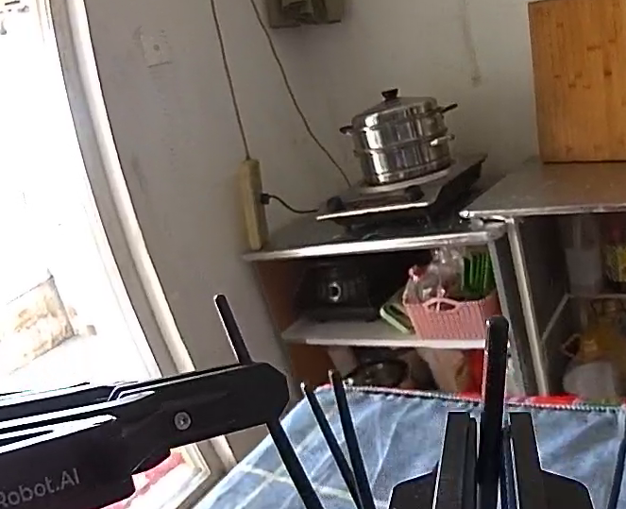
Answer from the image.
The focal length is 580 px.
Q1. how much further is the spot at (76, 284) than the spot at (602, 276) from the cam
A: 228 cm
B: 152 cm
A1. A: 228 cm

Q2. Camera-to-spot at (311, 454) range?
A: 56 cm
B: 32 cm
A2. A: 56 cm

Q3. I'd like the distance from the camera to the spot at (65, 76).
A: 32 cm
B: 64 cm
C: 127 cm
D: 16 cm
A3. C: 127 cm

Q4. The spot at (248, 128) — depth?
A: 16 cm
B: 74 cm
C: 35 cm
D: 157 cm
A4. D: 157 cm

Q5. Does the spot at (201, 204) fall at a range of less than 80 cm from the camera?
A: Yes
B: No
A5. B: No

Q6. What depth would a depth sensor at the camera report for the spot at (193, 119)?
A: 145 cm
B: 213 cm
A6. A: 145 cm

Q7. I'd like to know the distance between the spot at (602, 276) and the spot at (201, 204).
A: 207 cm
B: 73 cm
C: 146 cm
D: 103 cm
A7. D: 103 cm

